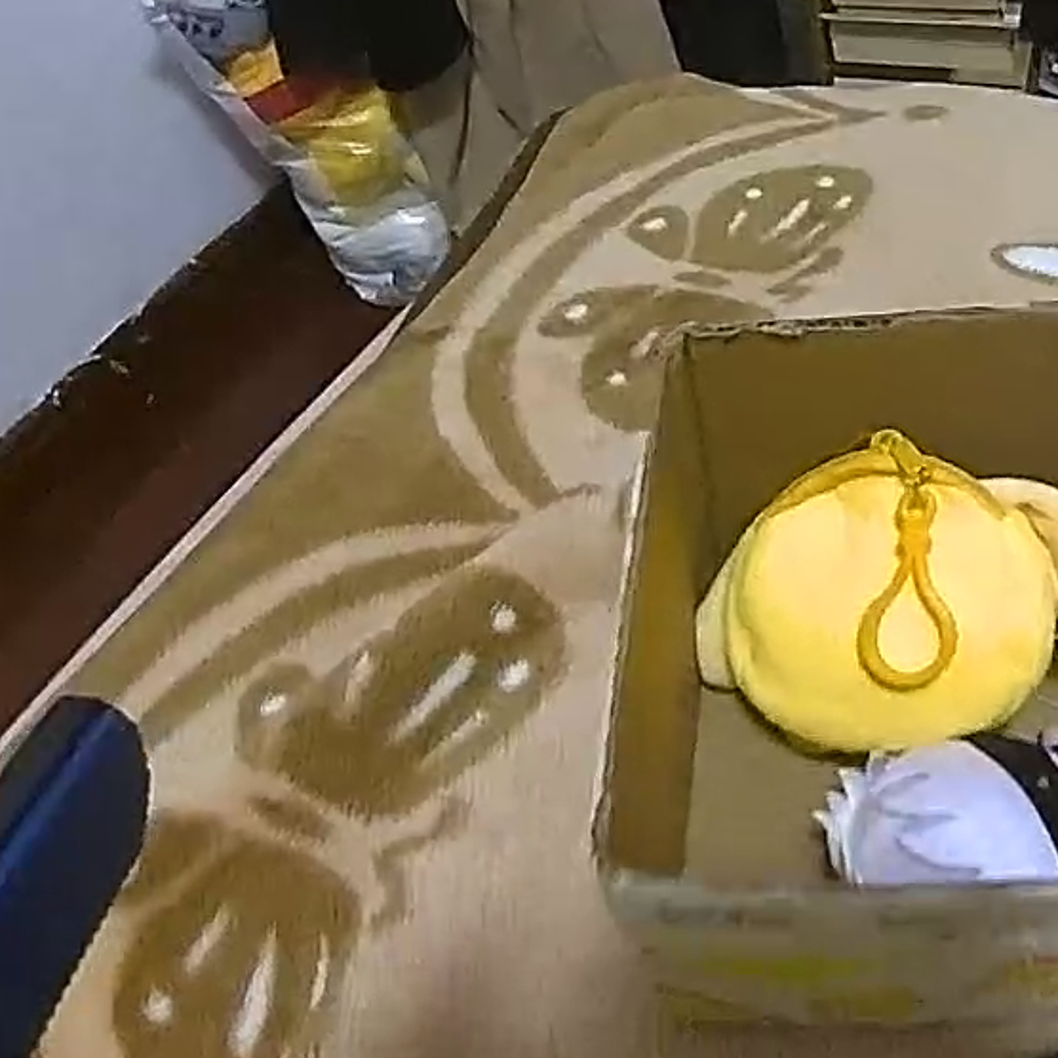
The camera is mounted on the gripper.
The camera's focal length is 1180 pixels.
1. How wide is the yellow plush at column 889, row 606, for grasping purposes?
about 89 mm
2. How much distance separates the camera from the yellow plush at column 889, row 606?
about 273 mm
